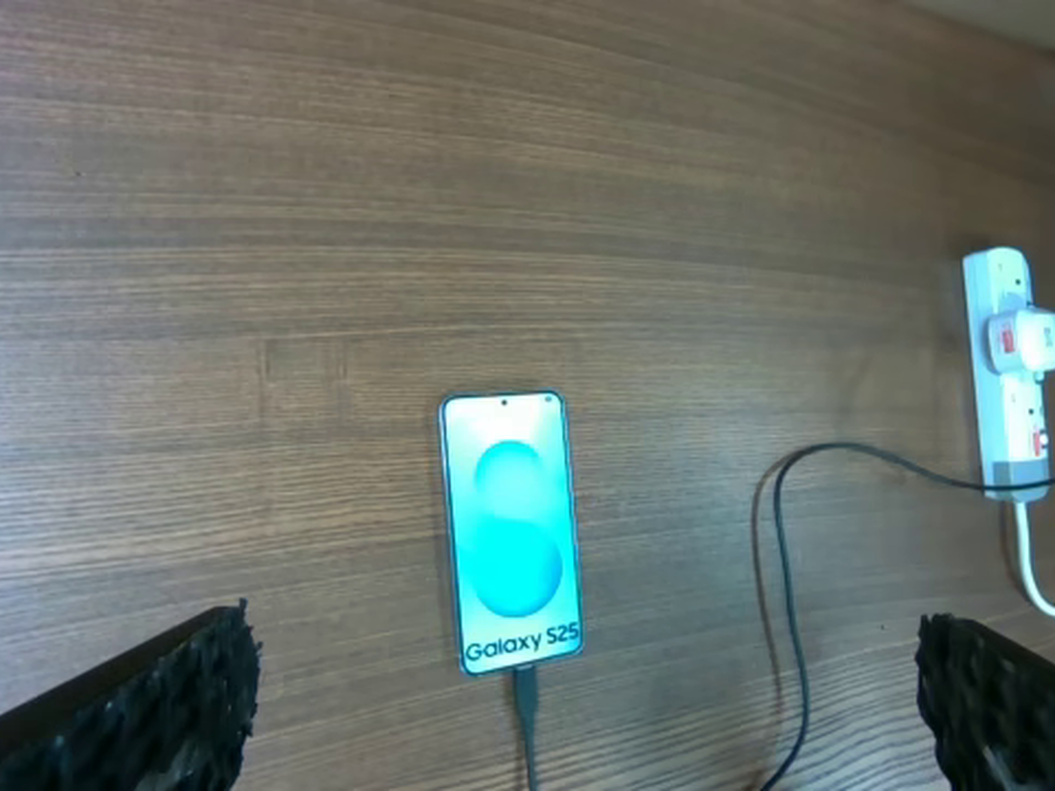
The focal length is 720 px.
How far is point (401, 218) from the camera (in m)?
0.382
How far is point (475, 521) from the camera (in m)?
0.375
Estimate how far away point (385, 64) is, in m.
0.386
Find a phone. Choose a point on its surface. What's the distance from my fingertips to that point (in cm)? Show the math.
Where the fingertips would meet: pixel (594, 649), depth: about 9.5 cm
Phone: pixel (504, 440), depth: about 38.5 cm
Ahead = object depth - fingertip depth = 38.5 - 9.5 = 29.0 cm
Right of the fingertips: about -5.1 cm
Down from the fingertips: about -1.1 cm
Straight-line distance = sqrt(ahead^2 + right^2 + down^2) = sqrt(29.0^2 + (-5.1)^2 + (-1.1)^2) = 29.5 cm
